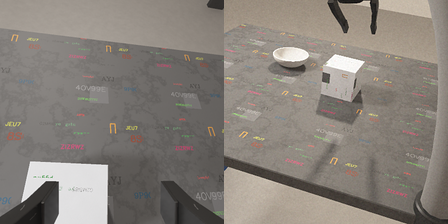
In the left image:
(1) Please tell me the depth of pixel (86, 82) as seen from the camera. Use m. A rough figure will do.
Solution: 0.41 m.
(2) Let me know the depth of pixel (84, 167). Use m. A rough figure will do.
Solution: 0.23 m.
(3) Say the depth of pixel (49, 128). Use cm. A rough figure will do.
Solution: 34 cm.
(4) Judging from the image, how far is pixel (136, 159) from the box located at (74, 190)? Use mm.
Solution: 158 mm.
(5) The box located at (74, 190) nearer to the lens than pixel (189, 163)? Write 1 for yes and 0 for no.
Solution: 1
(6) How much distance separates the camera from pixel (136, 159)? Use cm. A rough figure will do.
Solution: 35 cm.
